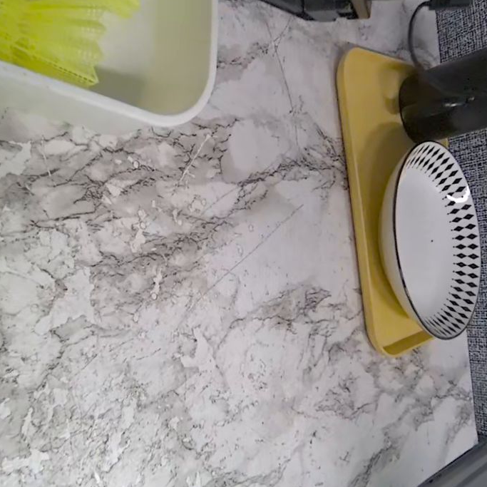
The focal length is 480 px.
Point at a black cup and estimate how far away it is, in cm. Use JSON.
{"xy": [449, 105], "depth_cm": 52.4}
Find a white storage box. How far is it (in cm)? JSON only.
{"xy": [155, 85], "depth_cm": 33.2}
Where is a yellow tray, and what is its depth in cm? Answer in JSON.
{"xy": [378, 144], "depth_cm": 52.9}
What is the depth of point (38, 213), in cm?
28.7
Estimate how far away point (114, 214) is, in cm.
32.0
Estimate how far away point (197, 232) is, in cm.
36.3
